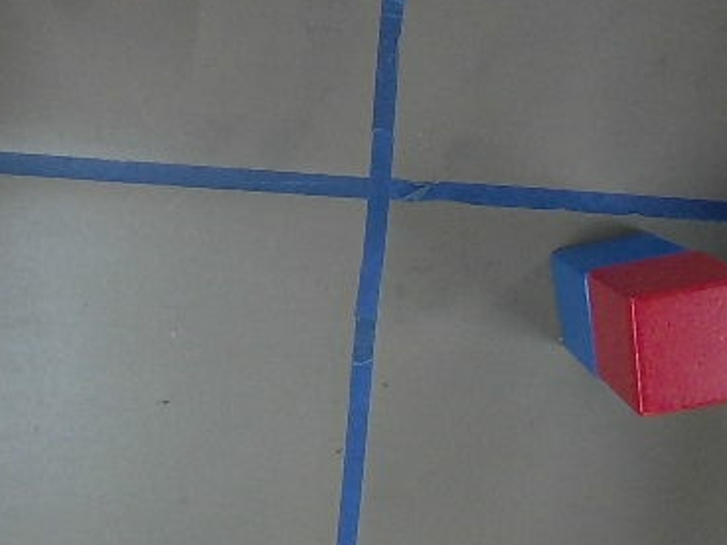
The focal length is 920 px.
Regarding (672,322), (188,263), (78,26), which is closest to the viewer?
(672,322)

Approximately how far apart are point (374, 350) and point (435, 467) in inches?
2.70

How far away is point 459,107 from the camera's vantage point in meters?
0.418

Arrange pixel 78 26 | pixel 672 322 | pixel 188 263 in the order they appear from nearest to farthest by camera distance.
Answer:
pixel 672 322 → pixel 78 26 → pixel 188 263

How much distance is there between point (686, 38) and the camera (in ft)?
1.381

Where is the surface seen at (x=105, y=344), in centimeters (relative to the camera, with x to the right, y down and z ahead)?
(-12.1, 3.4, 42.7)

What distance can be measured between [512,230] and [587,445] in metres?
0.117

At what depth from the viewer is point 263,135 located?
413 millimetres

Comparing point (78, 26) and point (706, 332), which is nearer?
point (706, 332)

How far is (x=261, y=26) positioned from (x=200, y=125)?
5.1 centimetres

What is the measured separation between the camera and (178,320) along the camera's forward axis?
427 millimetres

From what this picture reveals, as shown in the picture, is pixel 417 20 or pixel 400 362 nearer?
pixel 417 20

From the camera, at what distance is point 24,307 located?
0.419m

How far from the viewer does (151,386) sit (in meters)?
0.433

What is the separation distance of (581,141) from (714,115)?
0.062 m

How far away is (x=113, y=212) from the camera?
16.30 inches

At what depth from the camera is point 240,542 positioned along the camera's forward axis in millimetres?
455

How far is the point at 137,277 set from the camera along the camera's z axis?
421mm

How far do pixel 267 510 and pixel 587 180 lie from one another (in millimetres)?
222

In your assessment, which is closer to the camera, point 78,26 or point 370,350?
point 78,26

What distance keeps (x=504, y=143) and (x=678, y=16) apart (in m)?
0.095

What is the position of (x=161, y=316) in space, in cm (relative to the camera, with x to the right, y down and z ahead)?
(-9.5, 2.1, 42.6)

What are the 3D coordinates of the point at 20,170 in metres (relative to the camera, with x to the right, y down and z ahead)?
(-0.153, -0.046, 0.406)
